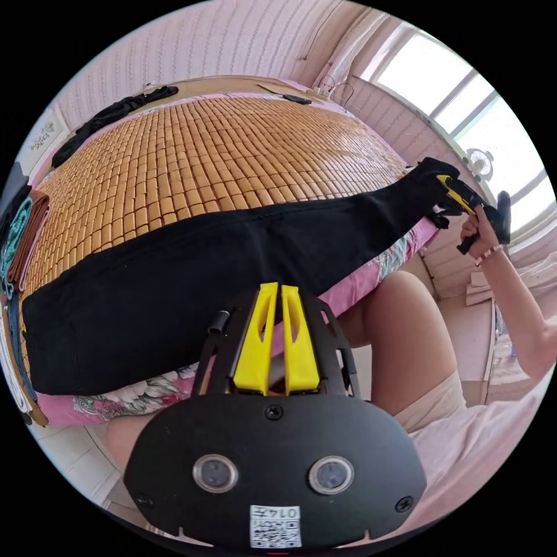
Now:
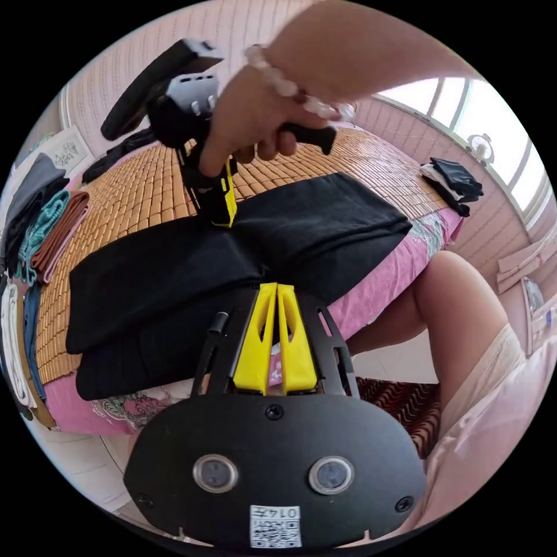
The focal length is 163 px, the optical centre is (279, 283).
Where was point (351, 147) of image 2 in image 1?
[331, 137]
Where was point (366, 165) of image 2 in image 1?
[338, 163]
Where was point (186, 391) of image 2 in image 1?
[132, 397]
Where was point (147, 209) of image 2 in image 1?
[93, 223]
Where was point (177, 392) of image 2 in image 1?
[126, 397]
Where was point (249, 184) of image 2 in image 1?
[186, 193]
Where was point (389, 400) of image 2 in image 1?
hidden
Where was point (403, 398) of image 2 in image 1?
hidden
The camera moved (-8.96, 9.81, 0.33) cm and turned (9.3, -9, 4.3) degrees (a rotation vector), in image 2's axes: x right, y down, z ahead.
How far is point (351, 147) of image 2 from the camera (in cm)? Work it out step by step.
Match in image 1: (331, 137)
Lens distortion: too large to triangulate
Estimated depth ≈ 58.3 cm
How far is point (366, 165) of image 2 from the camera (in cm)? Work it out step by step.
Match in image 1: (338, 163)
Lens distortion: too large to triangulate
Estimated depth ≈ 47.6 cm
